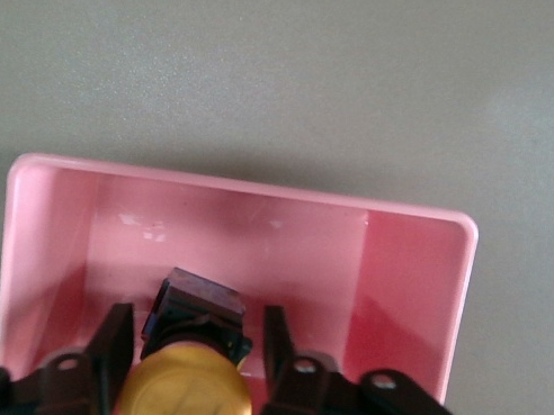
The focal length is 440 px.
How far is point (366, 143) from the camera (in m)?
0.20
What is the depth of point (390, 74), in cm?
19.9
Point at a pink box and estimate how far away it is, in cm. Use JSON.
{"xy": [367, 276], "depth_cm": 19.8}
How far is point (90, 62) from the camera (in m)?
0.19
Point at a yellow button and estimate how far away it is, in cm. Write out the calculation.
Location: (185, 394)
Edges: (123, 391), (248, 391)
Span in the image = 248 - 123 = 125 px
Actual span ≈ 3.7 cm
Distance = focal length · actual span / span in the image = 440 · 3.7 / 125 = 13.0 cm
